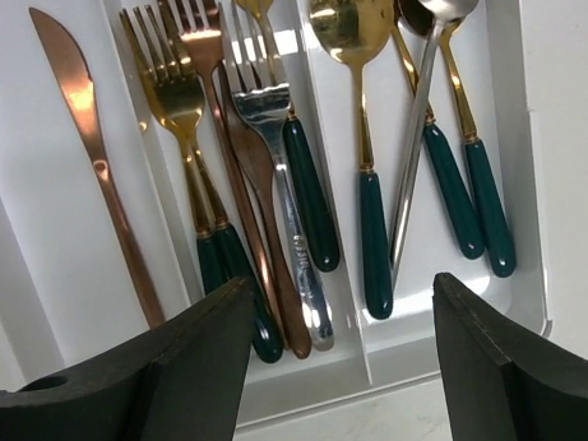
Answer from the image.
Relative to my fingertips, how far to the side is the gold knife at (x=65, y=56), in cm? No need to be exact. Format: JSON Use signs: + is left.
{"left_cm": 13}
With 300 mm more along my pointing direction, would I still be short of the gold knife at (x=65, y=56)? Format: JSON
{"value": false}
